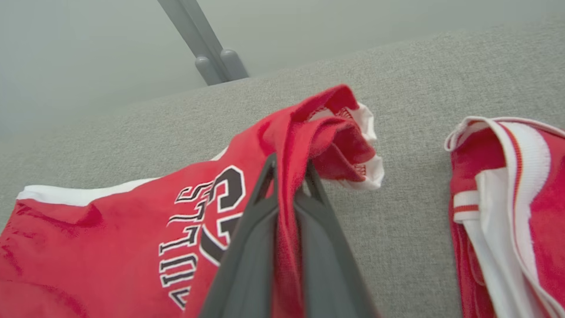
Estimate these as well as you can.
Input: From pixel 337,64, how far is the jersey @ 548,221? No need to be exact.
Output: 22 cm.
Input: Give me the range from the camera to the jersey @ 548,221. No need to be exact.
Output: 13 cm.
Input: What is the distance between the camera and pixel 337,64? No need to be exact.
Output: 30 cm.
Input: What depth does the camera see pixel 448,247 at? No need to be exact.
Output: 16 cm.
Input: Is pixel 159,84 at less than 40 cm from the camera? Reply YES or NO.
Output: NO.
